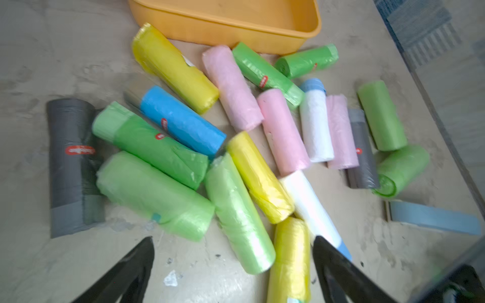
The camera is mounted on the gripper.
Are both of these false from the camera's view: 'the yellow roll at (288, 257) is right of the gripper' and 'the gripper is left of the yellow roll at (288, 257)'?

no

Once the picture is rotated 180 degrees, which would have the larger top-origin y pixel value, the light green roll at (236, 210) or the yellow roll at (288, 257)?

the light green roll

